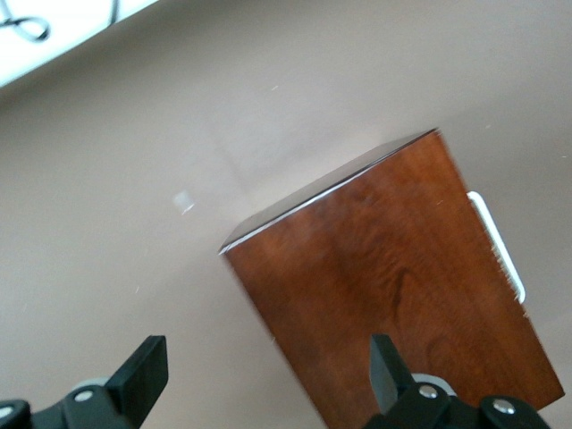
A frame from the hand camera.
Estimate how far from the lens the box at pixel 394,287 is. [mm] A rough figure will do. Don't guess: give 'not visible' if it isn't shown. 369
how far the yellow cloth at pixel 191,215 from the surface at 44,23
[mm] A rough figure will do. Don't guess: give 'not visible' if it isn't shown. not visible
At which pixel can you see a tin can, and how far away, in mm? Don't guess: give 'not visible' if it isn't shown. not visible
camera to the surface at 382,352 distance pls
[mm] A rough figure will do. 136
